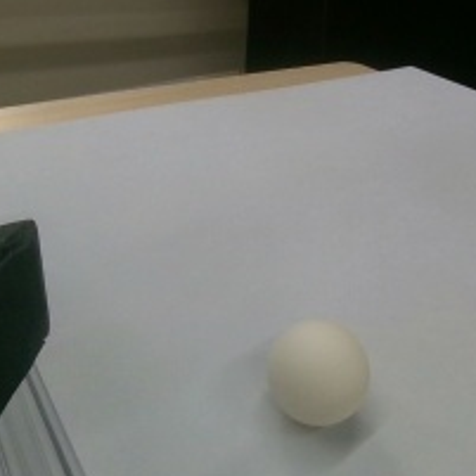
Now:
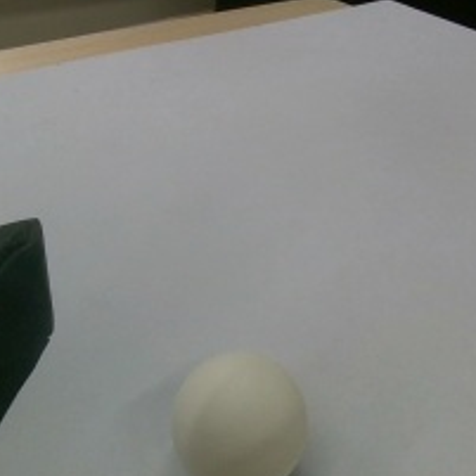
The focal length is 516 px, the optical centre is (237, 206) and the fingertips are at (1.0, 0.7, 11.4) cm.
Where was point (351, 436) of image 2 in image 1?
[399, 399]
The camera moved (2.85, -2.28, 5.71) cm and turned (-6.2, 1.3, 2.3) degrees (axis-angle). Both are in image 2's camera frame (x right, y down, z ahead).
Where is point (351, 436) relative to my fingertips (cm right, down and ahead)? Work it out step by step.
Match in image 1: (399, 399)
Lens distortion: small
With the camera's turn undone = (399, 399) rotated by (6.2, -1.3, -2.3) degrees = (387, 330)
Shift in y = 330 - 436 = -106 px
Pixels from centre = 330 - 206 = 124 px
Depth = (focal length × move down - pixels from centre × move ahead) / shift = (516 × (-2.28) - 124 × 5.71) / (-106) = (-1176.48 - 708.04) / (-106) = -1884.52 / (-106) = 17.8 cm
Right of the camera = (x - centre x) × depth / focal length = (351 - 237) × 17.8 / 516 = 3.9 cm
Down from the camera = (y - centre y) × depth / focal length = (436 - 206) × 17.8 / 516 = 7.9 cm
From the fingertips = (right, down, depth) - fingertips = (3.9, 7.9, 17.8) - (1.0, 0.7, 11.4) = (2.9, 7.2, 6.4) cm
Would the fingertips close on that exact spot? no
